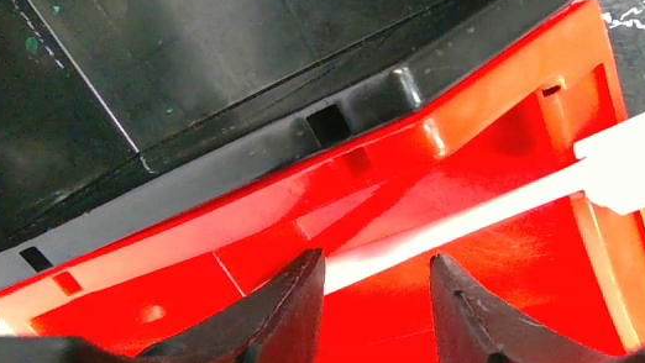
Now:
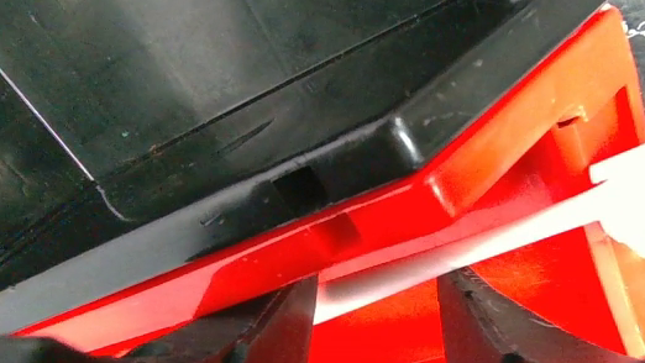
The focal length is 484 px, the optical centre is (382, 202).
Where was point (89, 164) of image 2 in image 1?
[136, 138]
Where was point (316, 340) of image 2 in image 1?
[327, 312]
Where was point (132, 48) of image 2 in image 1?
[181, 34]
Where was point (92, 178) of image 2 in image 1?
[137, 150]
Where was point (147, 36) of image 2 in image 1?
[195, 23]
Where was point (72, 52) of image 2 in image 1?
[129, 37]
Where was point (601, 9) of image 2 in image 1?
out of view
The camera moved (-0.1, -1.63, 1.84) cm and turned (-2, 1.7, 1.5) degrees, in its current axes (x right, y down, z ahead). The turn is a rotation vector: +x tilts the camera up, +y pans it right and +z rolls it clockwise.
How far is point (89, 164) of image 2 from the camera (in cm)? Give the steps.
Same point in image 1: (136, 138)
Lens distortion: small
With the camera's turn undone = (136, 138) rotated by (2, -1.7, -1.5) degrees = (114, 126)
Shift in y = 126 - 164 = -38 px
Pixels from centre = 126 - 202 = -76 px
Depth = (focal length * move down - pixels from centre * move ahead) / shift = (484 * (-1.63) - (-76) * 1.84) / (-38) = (-788.92 - (-139.84)) / (-38) = -649.08 / (-38) = 17.1 cm
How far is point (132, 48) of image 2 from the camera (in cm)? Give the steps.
Same point in image 1: (181, 34)
Lens distortion: small
With the camera's turn undone = (181, 34) rotated by (2, -1.7, -1.5) degrees = (157, 18)
Shift in y = 18 - 48 = -30 px
Pixels from centre = 18 - 202 = -184 px
Depth = (focal length * move down - pixels from centre * move ahead) / shift = (484 * (-1.63) - (-184) * 1.84) / (-30) = (-788.92 - (-338.56)) / (-30) = -450.36 / (-30) = 15.0 cm
